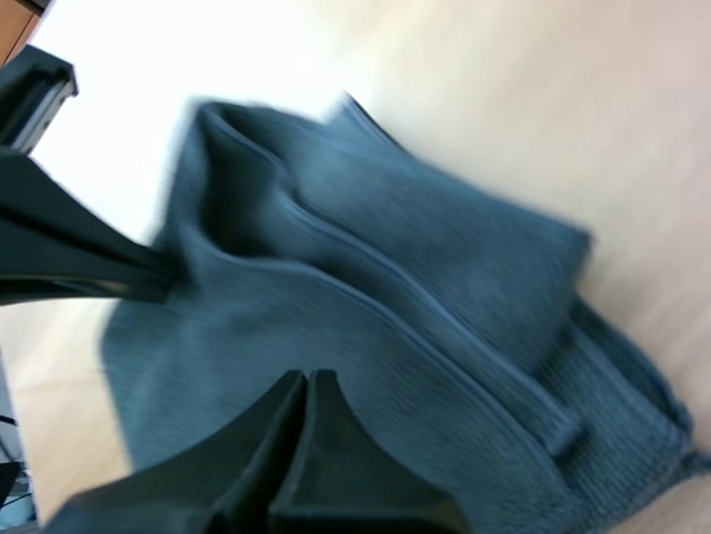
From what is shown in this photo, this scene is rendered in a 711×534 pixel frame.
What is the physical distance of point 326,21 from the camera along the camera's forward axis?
0.20 meters

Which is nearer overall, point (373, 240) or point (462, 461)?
point (462, 461)

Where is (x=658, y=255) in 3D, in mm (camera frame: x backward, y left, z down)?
(-111, -77, -4)

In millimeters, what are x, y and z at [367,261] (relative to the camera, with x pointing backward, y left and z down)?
(-139, -2, -3)

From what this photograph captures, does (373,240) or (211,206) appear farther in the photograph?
(211,206)

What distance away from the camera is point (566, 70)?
5.20 inches

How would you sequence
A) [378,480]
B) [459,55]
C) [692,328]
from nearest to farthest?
[378,480]
[692,328]
[459,55]

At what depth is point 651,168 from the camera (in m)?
0.12

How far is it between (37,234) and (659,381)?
205mm

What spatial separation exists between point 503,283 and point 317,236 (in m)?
0.07

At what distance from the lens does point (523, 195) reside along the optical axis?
13.2 cm

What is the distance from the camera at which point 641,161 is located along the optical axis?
0.383 feet

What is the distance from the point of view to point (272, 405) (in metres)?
0.09

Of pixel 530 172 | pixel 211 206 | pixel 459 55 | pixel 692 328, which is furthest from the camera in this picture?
pixel 211 206

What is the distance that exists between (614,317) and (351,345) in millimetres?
75

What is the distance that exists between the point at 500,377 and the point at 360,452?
0.178 ft

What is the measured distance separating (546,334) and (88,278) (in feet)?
0.55

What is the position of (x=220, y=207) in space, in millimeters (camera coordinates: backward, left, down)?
(-184, 60, -27)

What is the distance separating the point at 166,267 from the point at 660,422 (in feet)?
0.59

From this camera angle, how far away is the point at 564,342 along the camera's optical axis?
4.32 inches

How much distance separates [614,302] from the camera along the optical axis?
4.41 inches

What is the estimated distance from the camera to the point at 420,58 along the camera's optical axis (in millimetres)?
163
